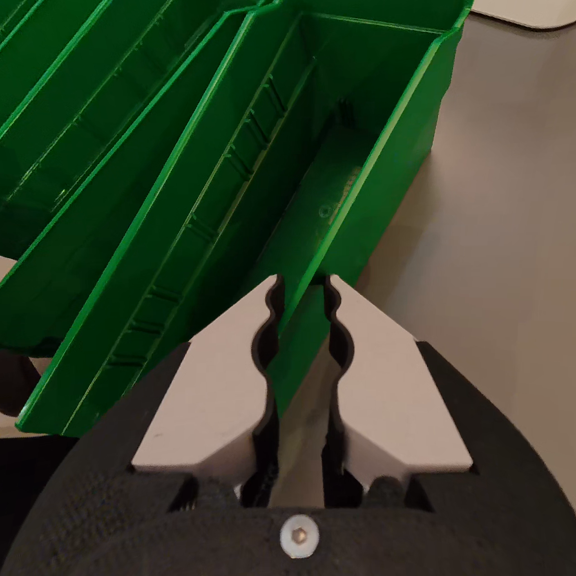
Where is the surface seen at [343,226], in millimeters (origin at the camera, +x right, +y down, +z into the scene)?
(24, -25, 141)

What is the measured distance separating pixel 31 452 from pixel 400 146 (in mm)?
404

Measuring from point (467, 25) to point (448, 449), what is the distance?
1.008 feet

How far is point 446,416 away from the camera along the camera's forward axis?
0.07 m

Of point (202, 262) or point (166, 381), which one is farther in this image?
point (202, 262)

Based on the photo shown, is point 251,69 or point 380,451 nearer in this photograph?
point 380,451

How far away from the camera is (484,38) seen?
241 millimetres

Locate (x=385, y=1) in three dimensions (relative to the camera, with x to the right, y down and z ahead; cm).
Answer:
(4.8, -13.6, 16.5)

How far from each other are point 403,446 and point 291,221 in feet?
0.68

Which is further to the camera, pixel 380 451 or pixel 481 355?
pixel 481 355

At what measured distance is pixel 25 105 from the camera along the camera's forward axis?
0.23 metres

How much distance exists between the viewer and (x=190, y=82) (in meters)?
0.20

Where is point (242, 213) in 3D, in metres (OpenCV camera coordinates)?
(-0.028, -0.046, 0.216)

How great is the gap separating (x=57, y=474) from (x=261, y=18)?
0.681 ft

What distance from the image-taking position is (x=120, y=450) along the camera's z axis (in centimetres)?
6.5

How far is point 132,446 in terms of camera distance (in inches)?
2.58

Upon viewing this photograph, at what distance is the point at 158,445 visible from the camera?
0.07 metres

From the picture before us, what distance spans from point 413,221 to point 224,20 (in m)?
0.16

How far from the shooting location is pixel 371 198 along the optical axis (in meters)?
0.16

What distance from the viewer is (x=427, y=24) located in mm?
162

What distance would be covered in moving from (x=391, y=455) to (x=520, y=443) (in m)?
0.03
